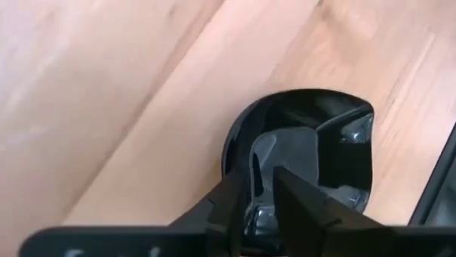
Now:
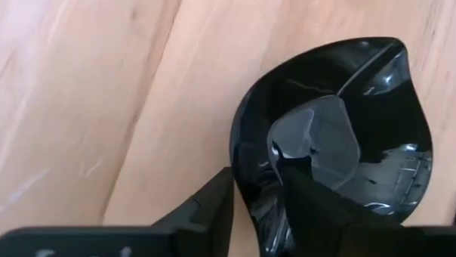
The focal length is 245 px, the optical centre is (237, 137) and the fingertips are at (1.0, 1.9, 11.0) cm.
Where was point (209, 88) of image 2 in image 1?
[216, 93]
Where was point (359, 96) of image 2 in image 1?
[331, 133]
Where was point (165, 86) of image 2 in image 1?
[181, 79]
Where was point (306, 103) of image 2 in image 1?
[290, 128]
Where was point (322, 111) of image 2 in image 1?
[301, 137]
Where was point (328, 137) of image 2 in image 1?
[297, 160]
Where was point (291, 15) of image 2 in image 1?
[297, 52]
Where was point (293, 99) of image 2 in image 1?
[283, 122]
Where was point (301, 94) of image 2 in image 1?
[289, 120]
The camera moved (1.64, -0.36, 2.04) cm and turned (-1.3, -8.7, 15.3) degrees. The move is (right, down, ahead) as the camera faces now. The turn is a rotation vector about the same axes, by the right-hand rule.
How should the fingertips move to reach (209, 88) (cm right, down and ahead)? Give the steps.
Same point in image 1: (216, 93)
Lens distortion: small
With the camera's turn undone = (216, 93) rotated by (1.3, 8.7, -15.3) degrees = (241, 90)
Shift in x = 241 - 209 = 32 px
Pixels from centre = 241 - 237 = 4 px
Depth = (focal length * move right - pixels from centre * move ahead) / shift = (245 * 1.64 - 4 * 2.04) / 32 = (401.8 - 8.16) / 32 = 393.64 / 32 = 12.3 cm
Right of the camera = (x - centre x) * depth / focal length = (209 - 237) * 12.3 / 245 = -1.4 cm
Down from the camera = (y - centre y) * depth / focal length = (88 - 137) * 12.3 / 245 = -2.5 cm
From the fingertips = (right, down, depth) - fingertips = (-1.4, -2.5, 12.3) - (1.0, 1.9, 11.0) = (-2.4, -4.4, 1.3) cm
If I closed now, would that point be between the fingertips? no
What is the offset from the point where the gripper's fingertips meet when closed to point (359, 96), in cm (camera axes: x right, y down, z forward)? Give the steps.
Same point in image 1: (331, 133)
Lens distortion: small
With the camera's turn undone = (331, 133) rotated by (1.3, 8.7, -15.3) degrees = (371, 95)
Shift in x = 371 - 359 = 12 px
Pixels from centre = 371 - 237 = 134 px
Depth = (focal length * move right - pixels from centre * move ahead) / shift = (245 * 1.64 - 134 * 2.04) / 12 = (401.8 - 273.36) / 12 = 128.44 / 12 = 10.7 cm
Right of the camera = (x - centre x) * depth / focal length = (359 - 237) * 10.7 / 245 = 5.3 cm
Down from the camera = (y - centre y) * depth / focal length = (96 - 137) * 10.7 / 245 = -1.8 cm
From the fingertips = (right, down, depth) - fingertips = (5.3, -1.8, 10.7) - (1.0, 1.9, 11.0) = (4.3, -3.7, -0.3) cm
If I closed now, would that point be between the fingertips? no
